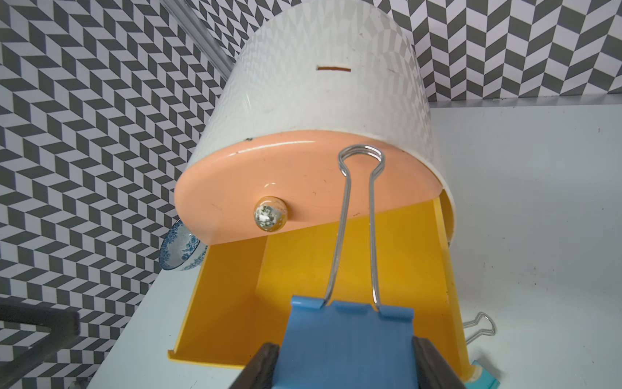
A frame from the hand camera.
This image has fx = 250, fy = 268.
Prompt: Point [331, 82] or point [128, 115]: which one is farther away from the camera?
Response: point [128, 115]

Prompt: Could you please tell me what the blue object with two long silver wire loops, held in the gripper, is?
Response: A binder clip

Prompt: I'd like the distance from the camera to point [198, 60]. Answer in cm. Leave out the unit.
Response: 62.2

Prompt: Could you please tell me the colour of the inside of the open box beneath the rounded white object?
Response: Yellow-orange

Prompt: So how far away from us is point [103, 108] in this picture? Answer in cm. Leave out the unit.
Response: 51.0

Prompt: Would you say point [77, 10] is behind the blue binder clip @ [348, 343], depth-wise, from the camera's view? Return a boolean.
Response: true

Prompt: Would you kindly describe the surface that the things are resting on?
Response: They are resting on a plain, pale grey or white surface.

